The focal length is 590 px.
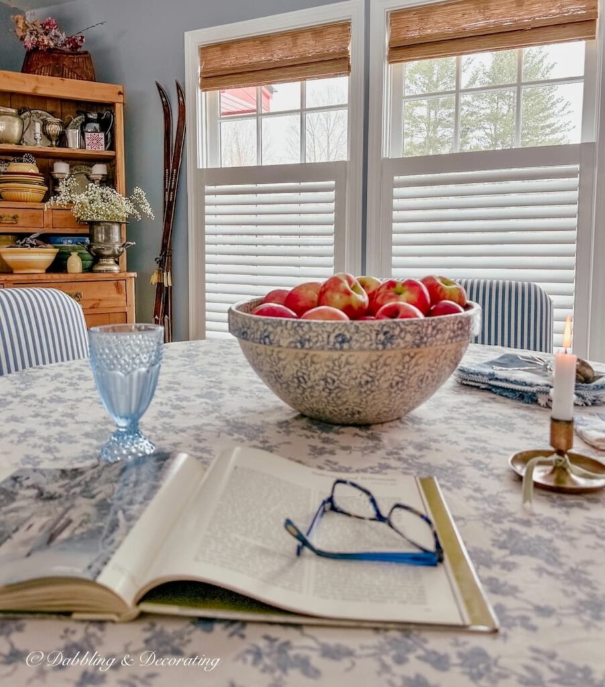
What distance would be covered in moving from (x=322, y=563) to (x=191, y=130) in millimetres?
3001

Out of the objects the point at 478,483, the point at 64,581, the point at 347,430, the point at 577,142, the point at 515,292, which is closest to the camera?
the point at 64,581

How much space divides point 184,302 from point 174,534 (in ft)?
9.29

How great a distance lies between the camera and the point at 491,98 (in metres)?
2.60

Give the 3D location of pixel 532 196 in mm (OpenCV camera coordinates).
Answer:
(949, -603, 2438)

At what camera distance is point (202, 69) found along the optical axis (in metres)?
3.06

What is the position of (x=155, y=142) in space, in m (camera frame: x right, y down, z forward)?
(-0.80, -1.09, 3.21)

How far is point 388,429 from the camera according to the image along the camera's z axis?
0.87 m

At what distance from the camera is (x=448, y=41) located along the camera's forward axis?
99.5 inches

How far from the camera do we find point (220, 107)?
3182 millimetres

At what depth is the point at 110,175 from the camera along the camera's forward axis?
3.29 meters

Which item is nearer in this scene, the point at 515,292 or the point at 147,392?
the point at 147,392

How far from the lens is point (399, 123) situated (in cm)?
277

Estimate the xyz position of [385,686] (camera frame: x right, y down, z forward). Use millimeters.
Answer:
(50, 206, 355)

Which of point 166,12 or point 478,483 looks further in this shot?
point 166,12

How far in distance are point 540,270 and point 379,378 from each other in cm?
192

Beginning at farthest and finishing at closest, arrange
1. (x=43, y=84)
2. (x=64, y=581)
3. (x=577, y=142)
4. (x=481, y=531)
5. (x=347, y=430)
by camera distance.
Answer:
(x=43, y=84) → (x=577, y=142) → (x=347, y=430) → (x=481, y=531) → (x=64, y=581)

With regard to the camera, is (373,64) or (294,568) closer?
(294,568)

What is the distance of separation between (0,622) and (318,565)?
229 millimetres

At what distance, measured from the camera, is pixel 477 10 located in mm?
2463

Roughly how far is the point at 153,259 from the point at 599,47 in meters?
2.33

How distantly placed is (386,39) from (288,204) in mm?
854

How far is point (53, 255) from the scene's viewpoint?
298 cm
